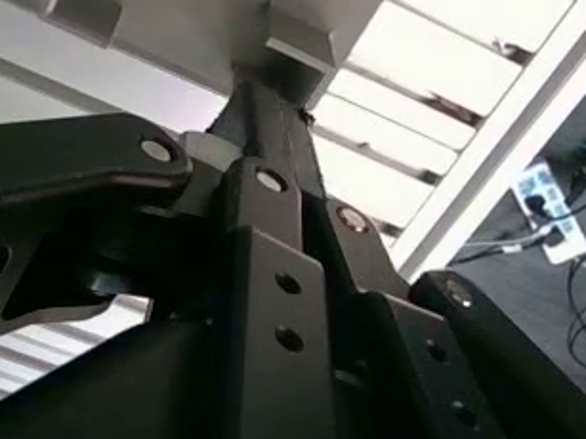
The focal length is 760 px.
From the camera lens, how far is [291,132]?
0.526ft

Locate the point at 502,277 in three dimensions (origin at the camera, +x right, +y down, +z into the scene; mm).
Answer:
(403, 110, 1529)

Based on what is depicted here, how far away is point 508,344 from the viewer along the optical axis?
119 millimetres

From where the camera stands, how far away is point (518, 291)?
1549 mm

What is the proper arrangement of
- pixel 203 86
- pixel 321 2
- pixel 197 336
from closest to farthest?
pixel 197 336 → pixel 321 2 → pixel 203 86

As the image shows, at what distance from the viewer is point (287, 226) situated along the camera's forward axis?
11.7cm

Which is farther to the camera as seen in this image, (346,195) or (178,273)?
(346,195)

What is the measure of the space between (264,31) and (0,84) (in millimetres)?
139

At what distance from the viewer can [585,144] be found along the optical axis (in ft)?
4.519

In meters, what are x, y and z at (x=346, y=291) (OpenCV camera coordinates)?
(0.008, 0.010, 0.115)

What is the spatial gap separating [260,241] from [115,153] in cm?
2.5

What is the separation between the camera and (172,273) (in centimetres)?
11.5

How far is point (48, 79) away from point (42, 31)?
2.6cm

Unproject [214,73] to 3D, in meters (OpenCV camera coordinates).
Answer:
(-0.039, -0.072, 0.370)

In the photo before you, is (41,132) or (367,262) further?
(367,262)

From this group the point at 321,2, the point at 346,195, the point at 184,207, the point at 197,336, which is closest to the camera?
the point at 197,336

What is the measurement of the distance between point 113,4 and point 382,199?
18.2 cm

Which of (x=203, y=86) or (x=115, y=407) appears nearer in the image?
(x=115, y=407)

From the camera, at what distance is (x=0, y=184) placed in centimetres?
9.0

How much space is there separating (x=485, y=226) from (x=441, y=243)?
41.78 inches

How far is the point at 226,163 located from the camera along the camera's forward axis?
0.441ft

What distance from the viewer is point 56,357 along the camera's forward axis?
0.483 metres
